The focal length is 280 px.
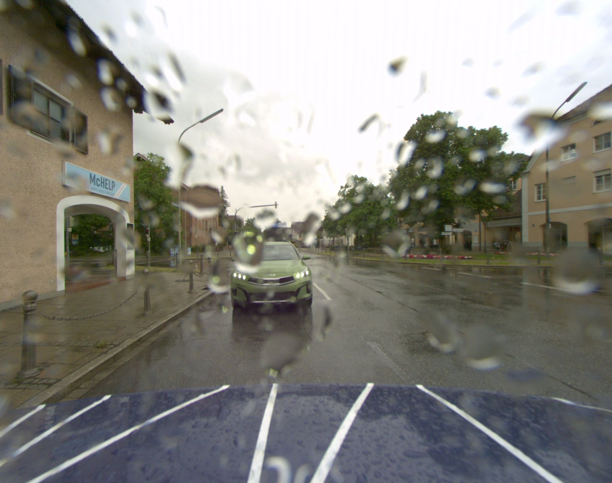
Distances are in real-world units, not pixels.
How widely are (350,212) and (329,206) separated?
41.8 ft

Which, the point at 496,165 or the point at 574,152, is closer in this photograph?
the point at 496,165

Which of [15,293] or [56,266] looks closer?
[15,293]

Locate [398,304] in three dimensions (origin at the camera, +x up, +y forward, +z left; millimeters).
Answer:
(-1551, 7168, -2201)

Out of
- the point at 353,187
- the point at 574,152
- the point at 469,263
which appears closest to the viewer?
the point at 469,263

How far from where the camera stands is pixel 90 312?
5.79 metres

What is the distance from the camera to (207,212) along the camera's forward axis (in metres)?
53.9

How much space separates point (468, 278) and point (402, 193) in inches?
693

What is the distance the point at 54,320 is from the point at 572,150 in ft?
126

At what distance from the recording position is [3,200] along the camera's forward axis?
513 centimetres

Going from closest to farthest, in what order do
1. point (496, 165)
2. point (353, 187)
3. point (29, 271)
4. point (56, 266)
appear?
point (29, 271) → point (56, 266) → point (496, 165) → point (353, 187)

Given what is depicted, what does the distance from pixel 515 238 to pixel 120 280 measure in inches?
1572

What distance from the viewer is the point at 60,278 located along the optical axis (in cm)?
652

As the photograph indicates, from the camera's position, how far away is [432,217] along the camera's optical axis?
2625 centimetres

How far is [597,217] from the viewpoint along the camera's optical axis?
956 inches

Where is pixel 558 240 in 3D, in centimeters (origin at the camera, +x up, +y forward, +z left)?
(7, 2997, -2403)

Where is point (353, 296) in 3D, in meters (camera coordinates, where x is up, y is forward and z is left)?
(-1.57, 8.14, -1.27)

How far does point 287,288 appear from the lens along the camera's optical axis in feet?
18.3

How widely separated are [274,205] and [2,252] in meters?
31.0

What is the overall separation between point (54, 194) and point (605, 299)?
33.8 m

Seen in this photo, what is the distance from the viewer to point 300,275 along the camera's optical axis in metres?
5.93

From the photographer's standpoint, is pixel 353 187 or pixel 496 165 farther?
pixel 353 187

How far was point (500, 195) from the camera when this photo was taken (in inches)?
988
